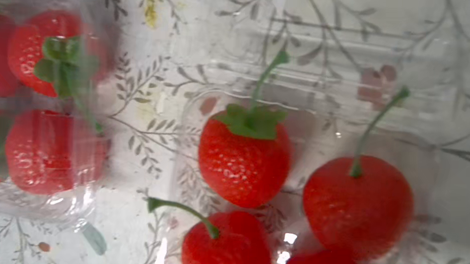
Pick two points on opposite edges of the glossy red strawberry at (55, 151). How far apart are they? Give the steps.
Actual size: about 3.5 cm
Opposite edges: (45, 194), (64, 114)
Size in pixels = sqrt((64 - 45)^2 + (194 - 114)^2) = 82 px
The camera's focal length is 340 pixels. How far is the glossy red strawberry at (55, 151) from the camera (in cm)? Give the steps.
Distance from the camera = focal length * actual size / size in pixels = 340 * 3.5 / 82 = 14.5 cm
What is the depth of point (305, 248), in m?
0.159
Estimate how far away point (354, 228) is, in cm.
11.8
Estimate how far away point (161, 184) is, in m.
0.177
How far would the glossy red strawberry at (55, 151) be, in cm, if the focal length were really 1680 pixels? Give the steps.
Distance from the camera = focal length * actual size / size in pixels = 1680 * 3.5 / 82 = 71.7 cm
